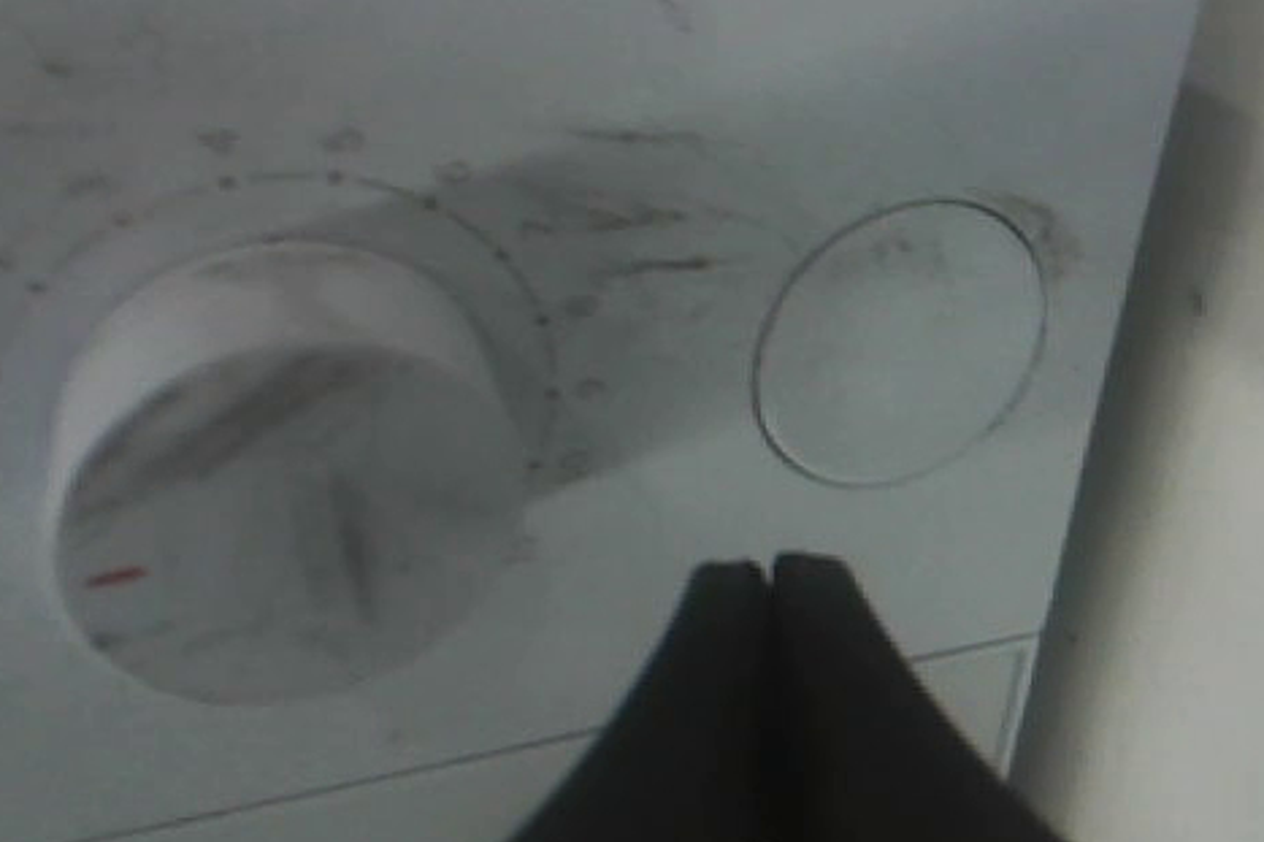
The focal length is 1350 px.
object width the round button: 1.4 in
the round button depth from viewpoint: 5.8 in
